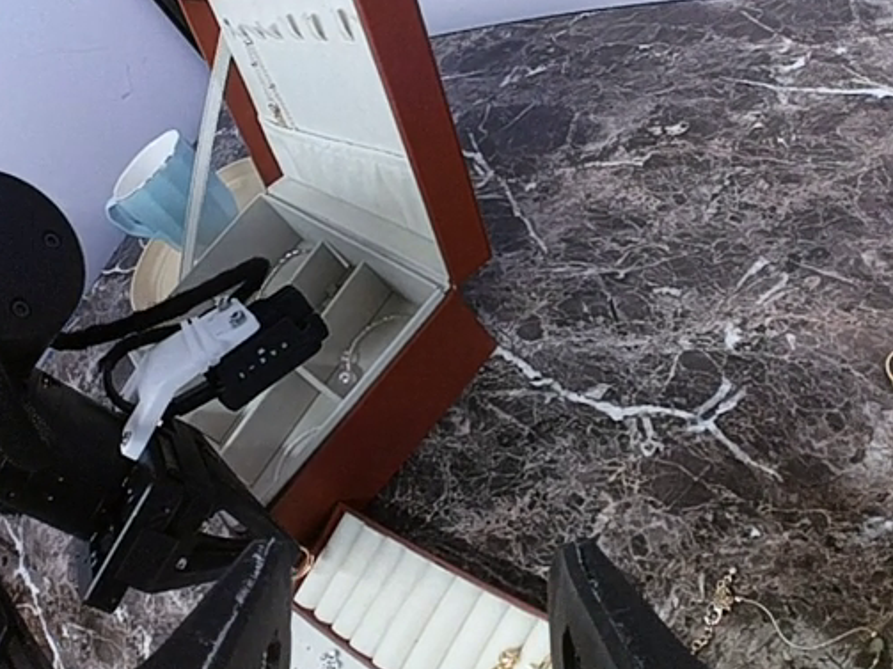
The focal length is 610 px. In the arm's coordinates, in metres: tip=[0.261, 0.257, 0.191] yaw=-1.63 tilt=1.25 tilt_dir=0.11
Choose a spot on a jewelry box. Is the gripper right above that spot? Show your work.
Jewelry box: pixel (366, 219)
Going straight down, the gripper lands at: (620, 648)
Offset right in the picture: about -0.098 m
Offset up in the picture: about 0.251 m
Picture right, in the arm's axes = (cos(yaw), sin(yaw)) = (cos(-1.63), sin(-1.63)) = (-0.059, -0.998)
Picture up, in the arm's axes = (-sin(yaw), cos(yaw)) = (0.998, -0.059)
Move = offset right * picture right + offset up * picture up = -0.098 * (-0.059, -0.998) + 0.251 * (0.998, -0.059) = (0.256, 0.083) m
Target = tip + move = (0.261, 0.257) + (0.256, 0.083) = (0.517, 0.340) m
Distance to move = sqrt(0.256^2 + 0.083^2) = 0.269 m
Lined up (within 0.02 m)? 0.269 >= 0.02, so no
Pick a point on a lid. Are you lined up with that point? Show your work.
Lid: pixel (334, 89)
Going straight down, the gripper lands at: (620, 648)
Offset right in the picture: about -0.073 m
Offset up in the picture: about 0.266 m
Picture right, in the arm's axes = (cos(yaw), sin(yaw)) = (cos(-1.63), sin(-1.63)) = (-0.059, -0.998)
Picture up, in the arm's axes = (-sin(yaw), cos(yaw)) = (0.998, -0.059)
Move = offset right * picture right + offset up * picture up = -0.073 * (-0.059, -0.998) + 0.266 * (0.998, -0.059) = (0.270, 0.057) m
Target = tip + move = (0.261, 0.257) + (0.270, 0.057) = (0.531, 0.314) m
Distance to move = sqrt(0.270^2 + 0.057^2) = 0.276 m
Lined up (within 0.02 m)? 0.276 >= 0.02, so no
